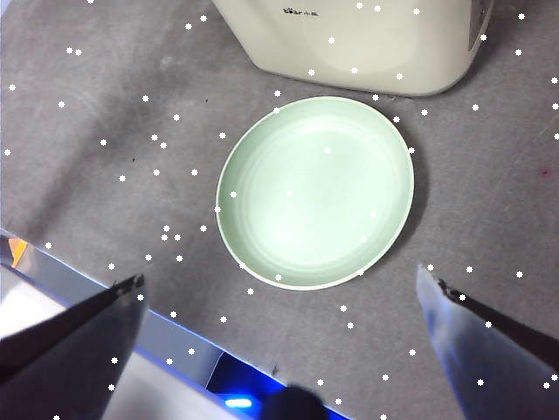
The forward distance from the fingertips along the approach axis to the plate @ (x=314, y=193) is 10.3 inches.
